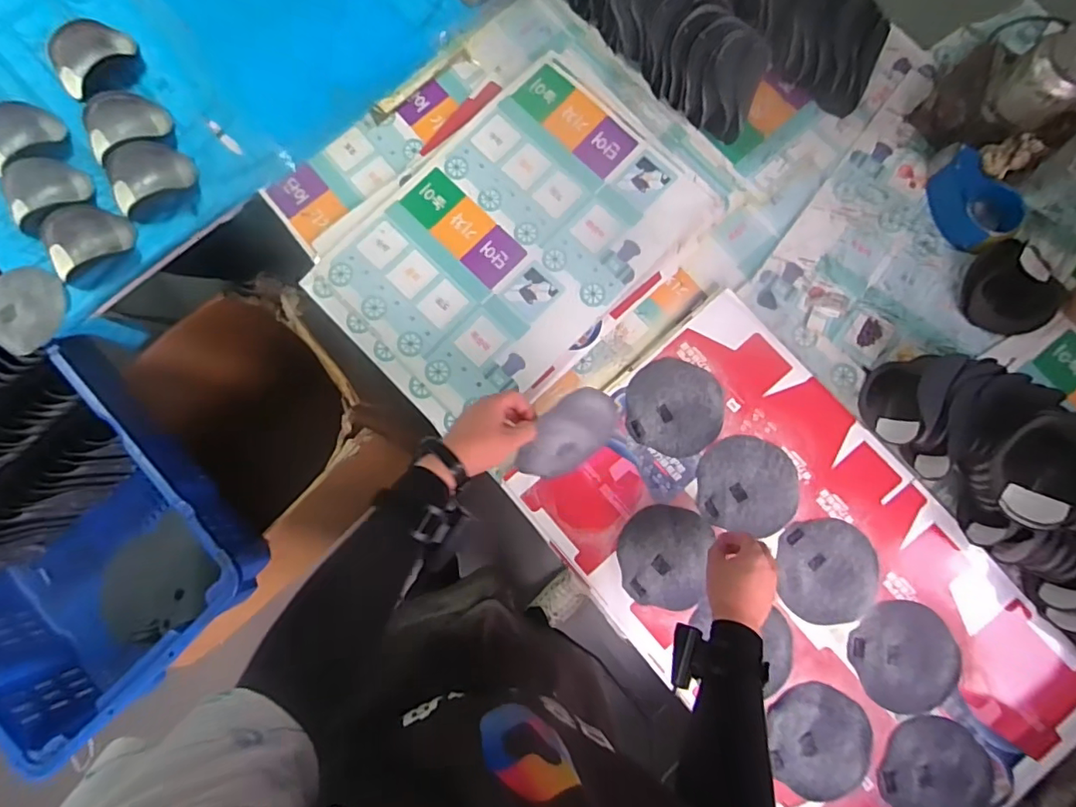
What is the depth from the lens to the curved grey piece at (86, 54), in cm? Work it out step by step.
Edges: (64, 89), (130, 36)
Real size across the line of sight ~ 14.8 cm
Apparent size = sqrt((130 - 64)**2 + (89 - 36)**2) = 85 px
Focal length ~ 540 px
Distance = focal length * real size / apparent size = 540 * 14.8 / 85 = 94.0 cm
